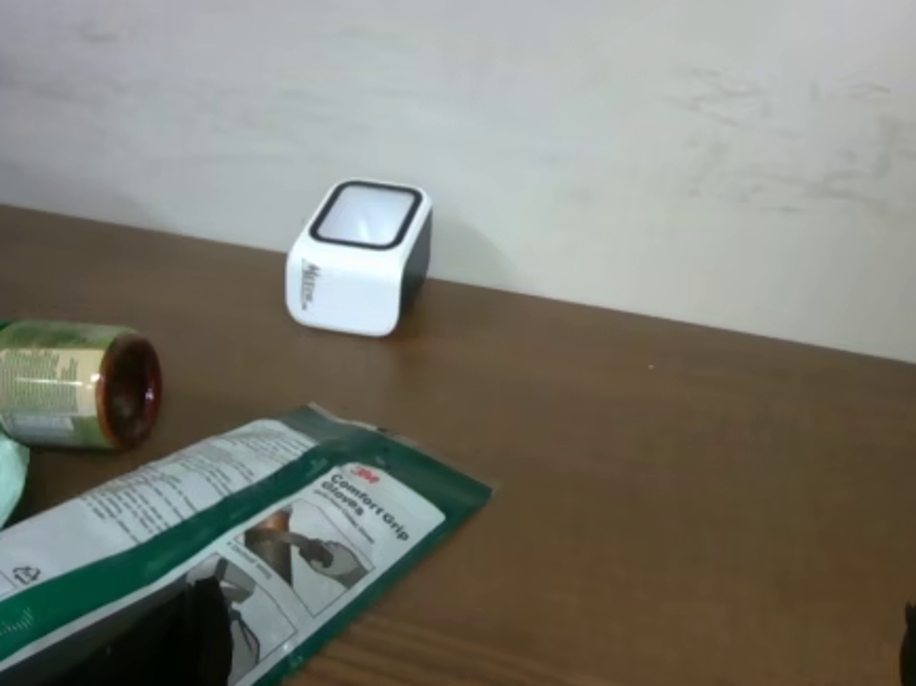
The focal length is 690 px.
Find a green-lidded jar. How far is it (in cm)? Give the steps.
Location: (53, 383)
Opposite edges: (40, 444), (48, 322)
Size in the image = sqrt((48 - 40)^2 + (444 - 322)^2) = 122 px
Actual size: about 6.4 cm
Depth = focal length * actual size / size in the image = 690 * 6.4 / 122 = 36.2 cm
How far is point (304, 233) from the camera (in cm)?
53.1
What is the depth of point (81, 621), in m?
0.247
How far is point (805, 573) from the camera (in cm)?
36.2
